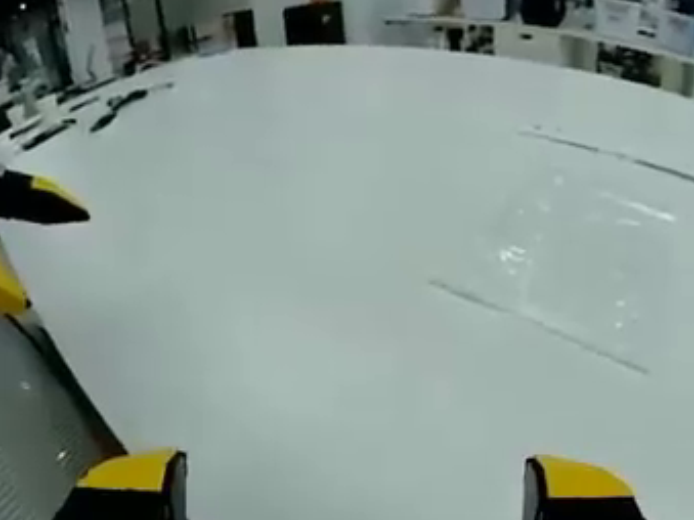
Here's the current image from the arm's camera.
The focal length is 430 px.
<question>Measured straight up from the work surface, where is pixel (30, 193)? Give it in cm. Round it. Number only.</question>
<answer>12</answer>
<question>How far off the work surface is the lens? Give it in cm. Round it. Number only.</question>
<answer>20</answer>
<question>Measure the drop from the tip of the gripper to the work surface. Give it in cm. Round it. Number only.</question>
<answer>8</answer>
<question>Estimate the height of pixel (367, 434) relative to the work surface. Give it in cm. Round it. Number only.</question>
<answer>0</answer>
